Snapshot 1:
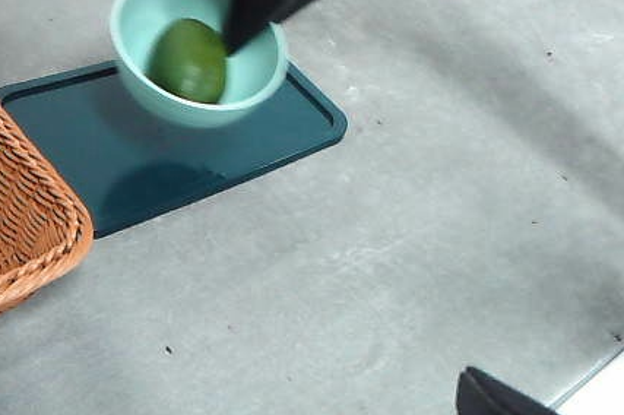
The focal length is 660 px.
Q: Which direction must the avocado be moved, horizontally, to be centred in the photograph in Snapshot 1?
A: right
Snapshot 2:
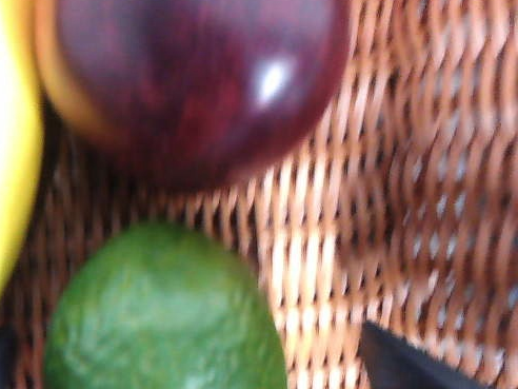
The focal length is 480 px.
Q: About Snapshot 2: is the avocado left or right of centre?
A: left
